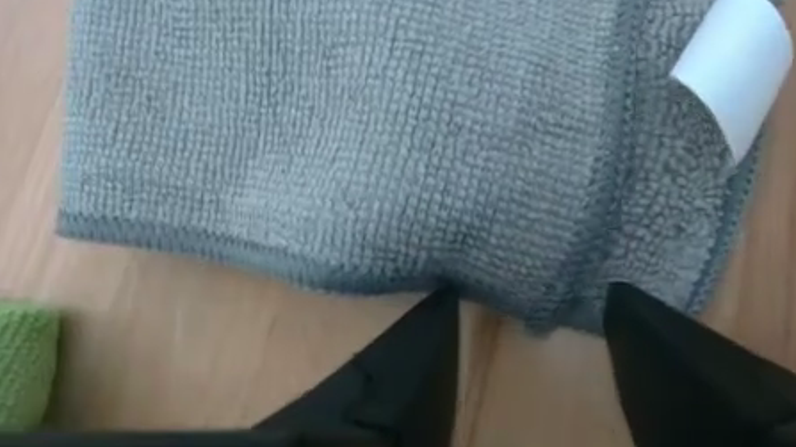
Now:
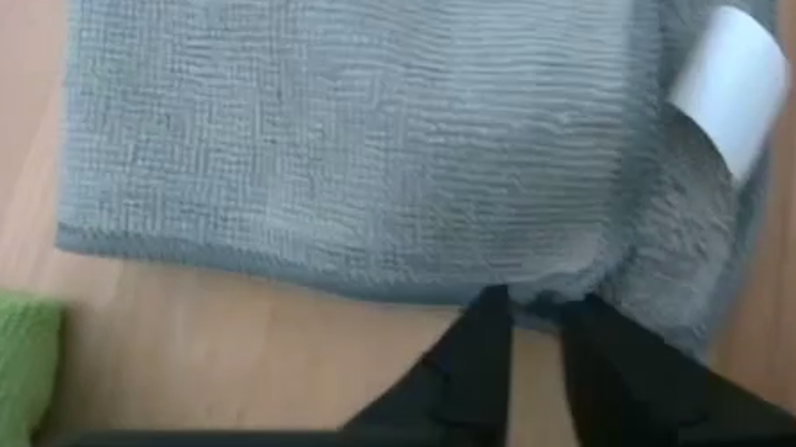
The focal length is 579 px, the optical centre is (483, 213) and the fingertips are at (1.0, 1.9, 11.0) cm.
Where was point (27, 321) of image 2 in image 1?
[24, 329]
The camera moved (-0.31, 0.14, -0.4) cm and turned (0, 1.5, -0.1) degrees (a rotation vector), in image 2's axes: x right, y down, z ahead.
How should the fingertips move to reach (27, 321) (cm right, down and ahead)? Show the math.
Match in image 1: (24, 329)
Lens distortion: small
Corrected for the turn = (24, 329) rotated by (0, -1.5, 0.1) degrees = (-1, 331)
Disparity in x = -1 − 27 = -28 px
Pixels from centre = -1 − 483 = -484 px
Depth = (focal length × move right − pixels from centre × move ahead) / disparity = (579 × (-0.31) − (-484) × (-0.4)) / (-28) = (-179.49 − 193.6) / (-28) = -373.09 / (-28) = 13.3 cm
Right of the camera = (x − centre x) × depth / focal length = (27 − 483) × 13.3 / 579 = -10.5 cm
Down from the camera = (y − centre y) × depth / focal length = (321 − 213) × 13.3 / 579 = 2.5 cm
Offset = (right, down, depth) − fingertips = (-10.5, 2.5, 13.3) − (1.0, 1.9, 11.0) = (-11.5, 0.6, 2.3) cm
Between the fingers? no
